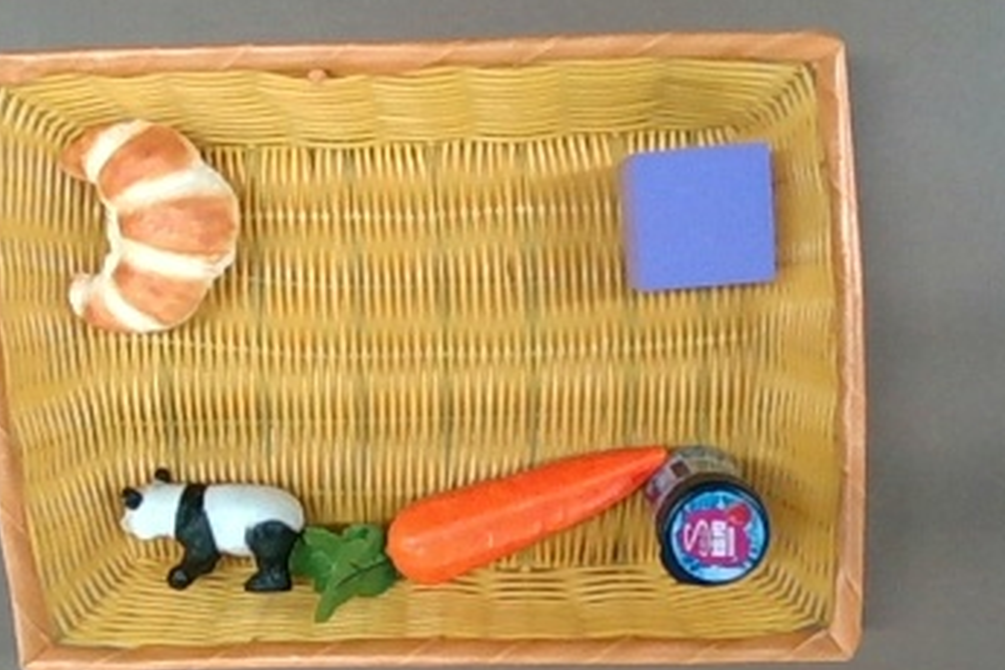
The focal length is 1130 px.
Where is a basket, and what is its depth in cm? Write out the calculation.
Pixel: (426, 324)
Edge pixels: (401, 45), (419, 662)
Span in pixels = √((419 − 401)² + (662 − 45)²) = 617 px
Real span ≈ 27.8 cm
Depth = focal length × real span / span in pixels = 1130 × 27.8 / 617 = 50.9 cm
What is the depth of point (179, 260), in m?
0.515
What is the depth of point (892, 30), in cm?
54.7
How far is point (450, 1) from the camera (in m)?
0.548
